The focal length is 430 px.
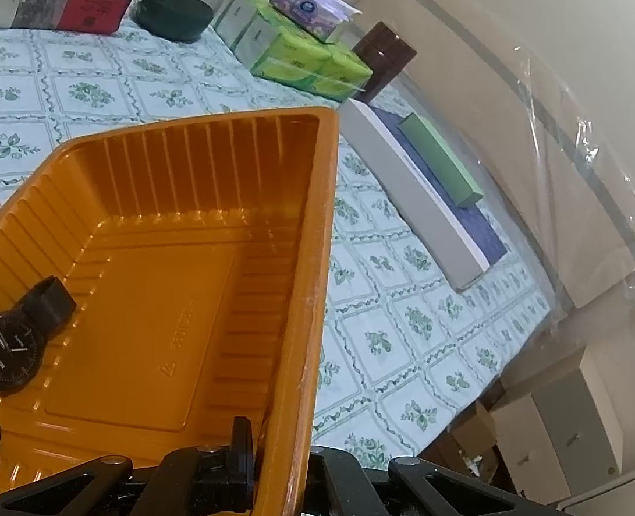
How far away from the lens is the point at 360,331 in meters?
0.429

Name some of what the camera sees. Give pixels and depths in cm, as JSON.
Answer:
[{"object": "black-faced watch", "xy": [6, 353], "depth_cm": 18.3}, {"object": "orange tray", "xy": [316, 247], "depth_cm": 15.0}]

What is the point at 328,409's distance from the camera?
34.4 centimetres

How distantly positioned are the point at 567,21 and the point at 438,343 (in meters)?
1.572

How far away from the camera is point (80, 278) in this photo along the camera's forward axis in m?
0.256

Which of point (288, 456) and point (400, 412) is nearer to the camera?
point (288, 456)

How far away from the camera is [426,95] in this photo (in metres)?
1.629

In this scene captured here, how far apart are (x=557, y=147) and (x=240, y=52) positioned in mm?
1202

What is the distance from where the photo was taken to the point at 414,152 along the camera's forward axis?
2.499ft

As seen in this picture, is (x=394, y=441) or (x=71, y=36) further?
(x=71, y=36)

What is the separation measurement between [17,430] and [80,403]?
0.039m

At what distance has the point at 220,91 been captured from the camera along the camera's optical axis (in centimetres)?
54.9

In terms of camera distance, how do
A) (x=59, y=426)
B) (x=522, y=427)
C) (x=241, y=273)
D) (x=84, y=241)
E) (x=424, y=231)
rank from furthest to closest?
1. (x=522, y=427)
2. (x=424, y=231)
3. (x=84, y=241)
4. (x=241, y=273)
5. (x=59, y=426)

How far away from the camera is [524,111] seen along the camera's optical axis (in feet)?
4.673

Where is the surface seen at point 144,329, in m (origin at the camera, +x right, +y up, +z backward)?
(-0.093, -0.037, -0.219)

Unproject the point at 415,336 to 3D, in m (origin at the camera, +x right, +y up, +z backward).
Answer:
(0.114, -0.087, -0.487)

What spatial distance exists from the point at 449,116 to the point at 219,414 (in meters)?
1.646

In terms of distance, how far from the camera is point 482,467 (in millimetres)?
1224
